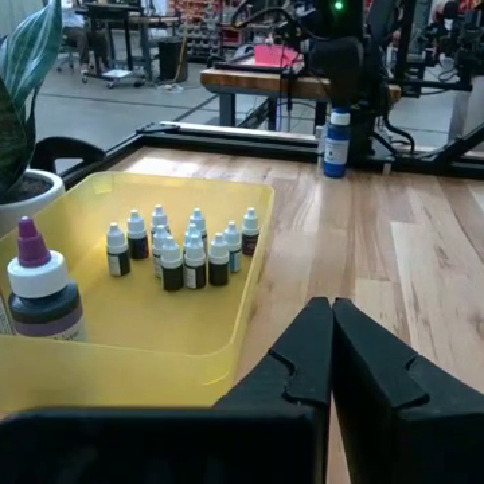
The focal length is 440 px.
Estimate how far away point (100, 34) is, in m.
4.19
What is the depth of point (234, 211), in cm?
45.1
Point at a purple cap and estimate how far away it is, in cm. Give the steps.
Pixel: (34, 256)
Edge pixels: (34, 223), (34, 266)
Size in pixels = 266 − 223 = 43 px
Actual size ≈ 2.2 cm
Distance = focal length × actual size / size in pixels = 440 × 2.2 / 43 = 22.5 cm
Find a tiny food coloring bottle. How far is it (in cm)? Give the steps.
Pixel: (118, 248)
Edge pixels: (114, 222), (120, 274)
Size in pixels = √((120 − 114)² + (274 − 222)²) = 52 px
Actual size ≈ 4.8 cm
Distance = focal length × actual size / size in pixels = 440 × 4.8 / 52 = 40.6 cm
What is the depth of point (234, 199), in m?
0.45
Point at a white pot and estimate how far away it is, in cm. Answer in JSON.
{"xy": [7, 213], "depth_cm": 34.1}
